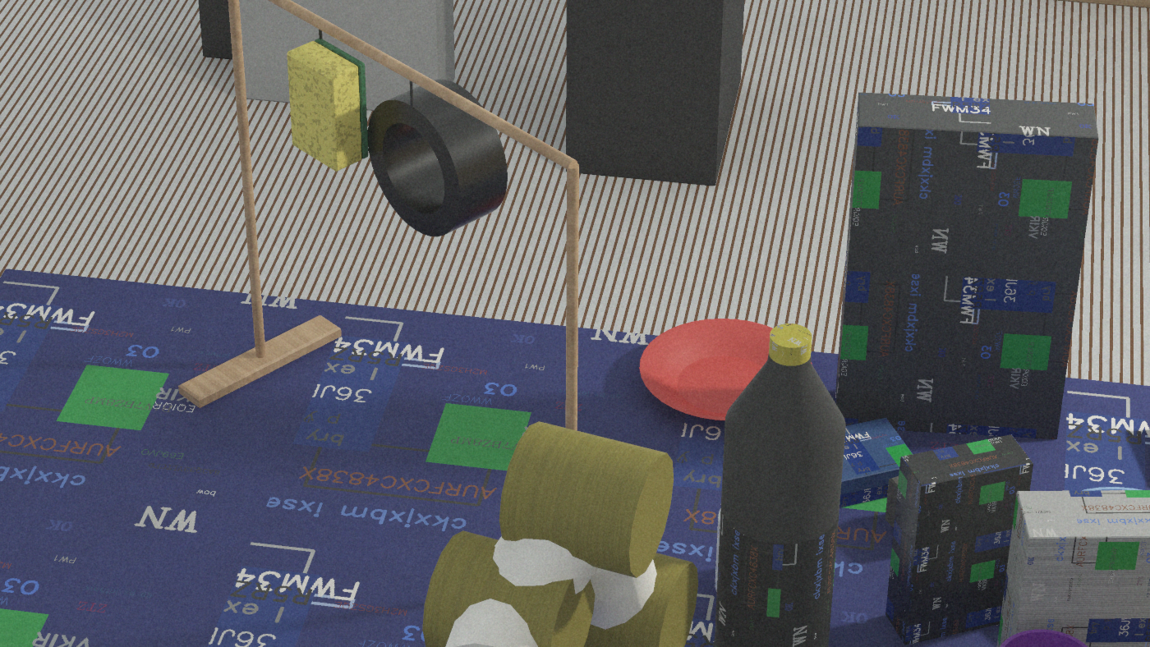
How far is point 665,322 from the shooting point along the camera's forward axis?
3601 mm

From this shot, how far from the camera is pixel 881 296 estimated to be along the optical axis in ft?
7.351

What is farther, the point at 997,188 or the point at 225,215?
the point at 225,215

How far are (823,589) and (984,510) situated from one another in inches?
5.66

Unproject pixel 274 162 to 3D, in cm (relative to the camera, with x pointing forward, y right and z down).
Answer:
(393.2, -44.2, -23.8)

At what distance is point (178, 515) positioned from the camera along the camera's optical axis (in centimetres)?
222.0

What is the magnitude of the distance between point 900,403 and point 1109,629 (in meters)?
0.391

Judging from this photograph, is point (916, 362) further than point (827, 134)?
No

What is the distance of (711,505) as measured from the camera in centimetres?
223.4

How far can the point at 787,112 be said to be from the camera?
4.056 meters

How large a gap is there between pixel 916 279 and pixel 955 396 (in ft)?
0.416

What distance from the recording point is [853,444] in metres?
2.255

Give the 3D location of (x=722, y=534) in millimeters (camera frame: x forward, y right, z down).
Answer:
(1990, 110, 157)

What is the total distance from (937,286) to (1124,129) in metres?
1.886

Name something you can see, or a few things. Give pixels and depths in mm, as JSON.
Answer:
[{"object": "bottle", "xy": [779, 503], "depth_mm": 1931}, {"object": "sponge", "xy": [328, 103], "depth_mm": 2074}]

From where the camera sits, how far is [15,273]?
8.238 ft

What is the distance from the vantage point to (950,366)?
7.465 feet

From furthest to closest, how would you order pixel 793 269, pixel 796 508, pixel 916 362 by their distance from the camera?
pixel 793 269 > pixel 916 362 > pixel 796 508
